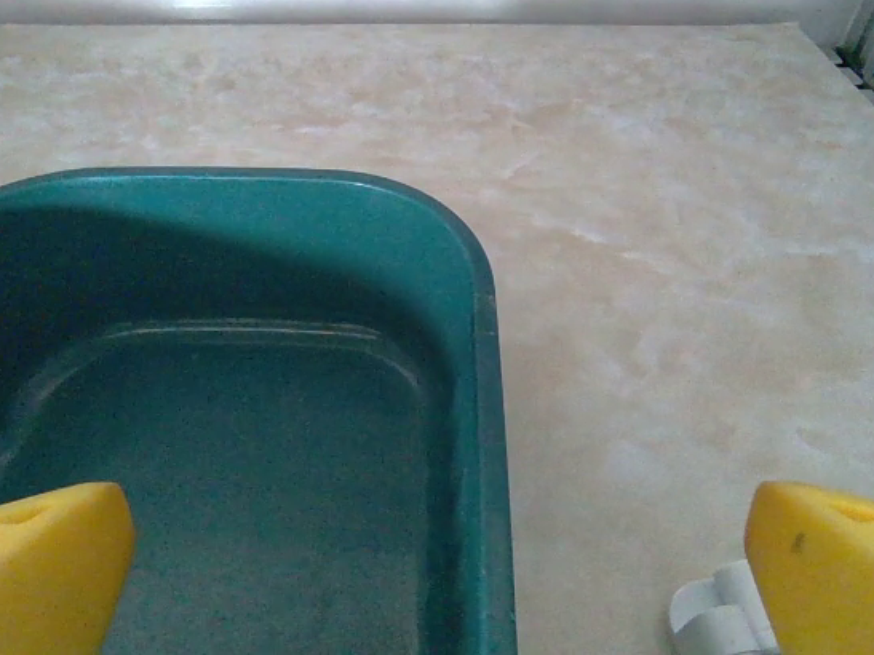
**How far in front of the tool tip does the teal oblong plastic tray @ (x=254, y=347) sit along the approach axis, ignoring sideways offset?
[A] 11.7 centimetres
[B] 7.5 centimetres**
A

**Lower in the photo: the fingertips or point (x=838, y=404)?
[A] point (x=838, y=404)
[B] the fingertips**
B

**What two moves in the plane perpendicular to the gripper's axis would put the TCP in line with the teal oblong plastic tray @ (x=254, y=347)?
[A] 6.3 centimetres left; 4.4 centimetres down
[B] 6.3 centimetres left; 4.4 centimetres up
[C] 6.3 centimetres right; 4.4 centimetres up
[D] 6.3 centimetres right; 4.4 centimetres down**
A

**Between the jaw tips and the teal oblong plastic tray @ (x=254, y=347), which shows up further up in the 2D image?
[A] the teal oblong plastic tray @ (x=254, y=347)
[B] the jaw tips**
A

